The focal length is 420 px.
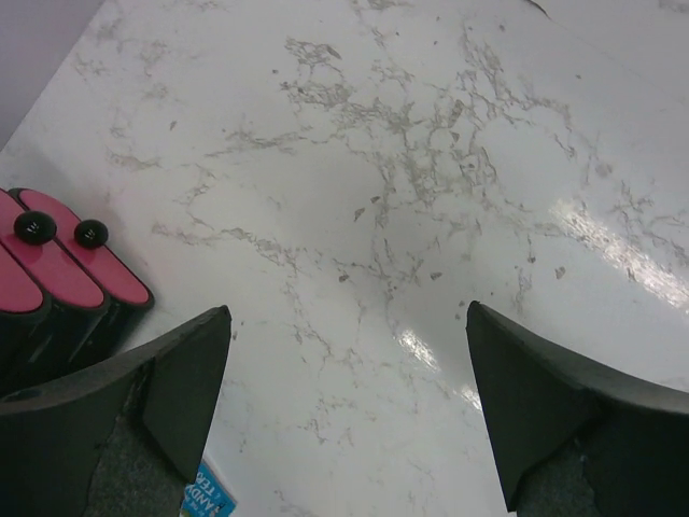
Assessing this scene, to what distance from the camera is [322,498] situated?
394mm

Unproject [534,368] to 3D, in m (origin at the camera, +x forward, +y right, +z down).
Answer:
(0.094, 0.041, 0.024)

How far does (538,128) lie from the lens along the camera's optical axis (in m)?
0.366

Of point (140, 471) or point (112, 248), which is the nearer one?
point (140, 471)

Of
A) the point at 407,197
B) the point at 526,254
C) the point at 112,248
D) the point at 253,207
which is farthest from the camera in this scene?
the point at 112,248

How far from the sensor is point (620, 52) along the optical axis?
1.158ft

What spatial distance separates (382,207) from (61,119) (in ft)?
1.287

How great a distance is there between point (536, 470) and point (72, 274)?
40.1 cm

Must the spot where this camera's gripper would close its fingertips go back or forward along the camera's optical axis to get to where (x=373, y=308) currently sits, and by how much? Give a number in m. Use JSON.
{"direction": "forward", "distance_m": 0.243}

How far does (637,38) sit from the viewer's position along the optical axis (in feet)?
1.149

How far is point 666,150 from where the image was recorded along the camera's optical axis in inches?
13.47

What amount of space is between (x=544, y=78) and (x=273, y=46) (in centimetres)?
26.1

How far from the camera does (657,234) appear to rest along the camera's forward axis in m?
0.341

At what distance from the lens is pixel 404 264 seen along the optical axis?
387 millimetres

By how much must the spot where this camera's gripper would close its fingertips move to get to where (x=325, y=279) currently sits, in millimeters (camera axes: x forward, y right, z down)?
(254, -22, 0)

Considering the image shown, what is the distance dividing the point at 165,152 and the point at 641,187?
45.5cm

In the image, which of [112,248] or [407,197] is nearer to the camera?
[407,197]

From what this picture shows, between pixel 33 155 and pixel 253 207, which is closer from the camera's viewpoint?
pixel 253 207

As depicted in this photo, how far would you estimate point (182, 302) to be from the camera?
43.7cm

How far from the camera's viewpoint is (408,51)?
0.395m

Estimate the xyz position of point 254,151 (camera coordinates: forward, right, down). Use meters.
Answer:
(0.426, -0.097, -0.110)

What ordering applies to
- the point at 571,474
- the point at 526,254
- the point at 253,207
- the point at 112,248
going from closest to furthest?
the point at 571,474 < the point at 526,254 < the point at 253,207 < the point at 112,248

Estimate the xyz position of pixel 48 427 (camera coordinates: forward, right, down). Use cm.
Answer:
(6.1, -4.4, 2.4)

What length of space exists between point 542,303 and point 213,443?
1.119ft

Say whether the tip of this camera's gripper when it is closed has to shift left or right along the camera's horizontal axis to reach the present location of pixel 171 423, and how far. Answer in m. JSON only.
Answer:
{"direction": "left", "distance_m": 0.042}

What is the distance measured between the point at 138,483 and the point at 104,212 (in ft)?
1.483

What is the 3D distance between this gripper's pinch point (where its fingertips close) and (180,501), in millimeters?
74
